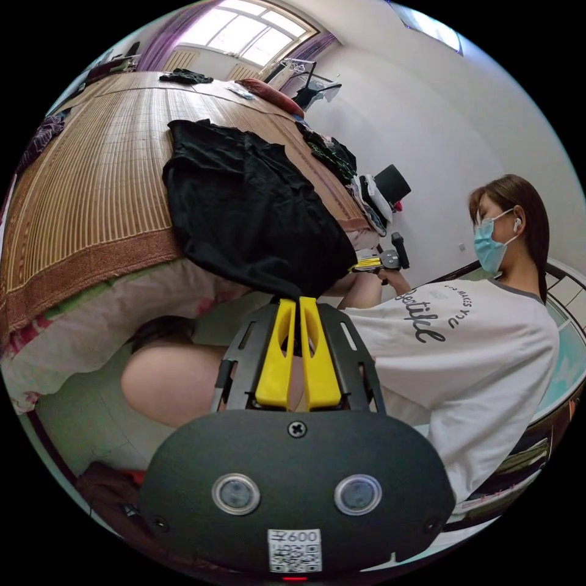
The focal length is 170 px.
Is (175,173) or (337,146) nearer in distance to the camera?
(175,173)

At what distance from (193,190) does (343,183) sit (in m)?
1.125

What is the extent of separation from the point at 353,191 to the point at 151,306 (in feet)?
4.256

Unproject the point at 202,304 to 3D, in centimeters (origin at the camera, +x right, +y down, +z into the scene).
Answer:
(-21.9, 1.2, 36.7)

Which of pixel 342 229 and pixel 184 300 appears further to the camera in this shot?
pixel 342 229

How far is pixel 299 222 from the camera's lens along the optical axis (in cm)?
53.4

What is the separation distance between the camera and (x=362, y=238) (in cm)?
98.2

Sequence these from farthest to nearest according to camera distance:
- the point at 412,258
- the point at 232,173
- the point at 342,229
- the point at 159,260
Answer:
1. the point at 412,258
2. the point at 342,229
3. the point at 232,173
4. the point at 159,260

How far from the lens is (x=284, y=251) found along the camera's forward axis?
48.4cm

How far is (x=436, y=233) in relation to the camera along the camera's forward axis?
249.8 cm

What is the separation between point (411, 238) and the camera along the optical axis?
280.8 cm

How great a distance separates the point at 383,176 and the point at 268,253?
9.987ft

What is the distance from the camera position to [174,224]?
10.01 inches

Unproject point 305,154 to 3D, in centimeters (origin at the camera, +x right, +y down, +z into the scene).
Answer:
(5.9, -91.5, 85.8)

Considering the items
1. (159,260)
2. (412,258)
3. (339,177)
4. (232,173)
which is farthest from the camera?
(412,258)

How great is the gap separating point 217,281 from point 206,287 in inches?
1.11

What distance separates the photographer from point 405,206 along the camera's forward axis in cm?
260.9

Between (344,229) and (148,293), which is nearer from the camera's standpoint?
(148,293)

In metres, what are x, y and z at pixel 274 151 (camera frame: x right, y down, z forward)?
(-0.098, -0.684, 0.621)

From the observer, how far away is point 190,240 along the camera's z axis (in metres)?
0.267

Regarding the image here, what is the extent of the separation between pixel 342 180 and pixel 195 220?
118.0 cm

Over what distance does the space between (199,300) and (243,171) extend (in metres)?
0.417

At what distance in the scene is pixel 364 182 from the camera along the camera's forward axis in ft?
3.423
